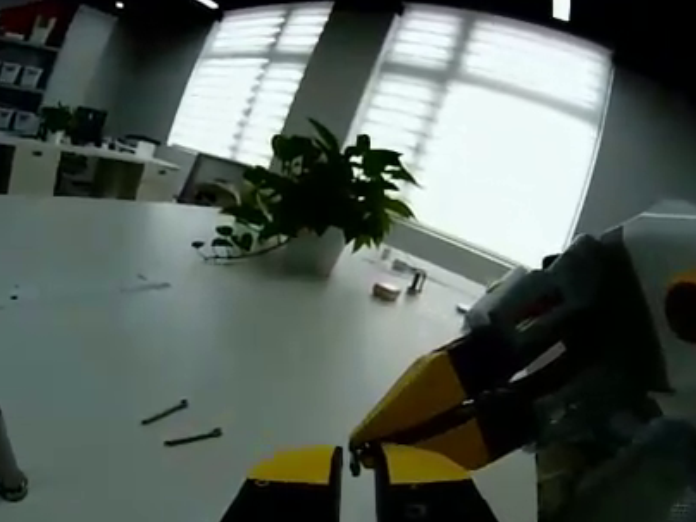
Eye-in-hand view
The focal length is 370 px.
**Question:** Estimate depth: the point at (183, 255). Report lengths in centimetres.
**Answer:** 67.3

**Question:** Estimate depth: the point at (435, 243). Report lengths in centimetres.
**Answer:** 250.6

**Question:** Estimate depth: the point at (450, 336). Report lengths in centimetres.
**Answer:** 77.1

